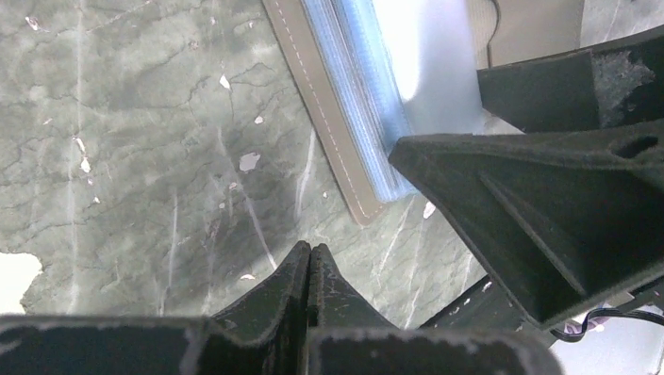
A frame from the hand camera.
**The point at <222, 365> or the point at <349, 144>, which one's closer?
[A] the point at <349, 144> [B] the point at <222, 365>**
B

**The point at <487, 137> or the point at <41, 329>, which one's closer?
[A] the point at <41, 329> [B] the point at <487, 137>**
A

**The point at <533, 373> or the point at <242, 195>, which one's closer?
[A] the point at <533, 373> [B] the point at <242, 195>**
A

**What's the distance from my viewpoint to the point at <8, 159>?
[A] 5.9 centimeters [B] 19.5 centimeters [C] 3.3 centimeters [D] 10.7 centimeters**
D

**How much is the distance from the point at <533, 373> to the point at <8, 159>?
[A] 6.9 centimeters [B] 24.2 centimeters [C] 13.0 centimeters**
C

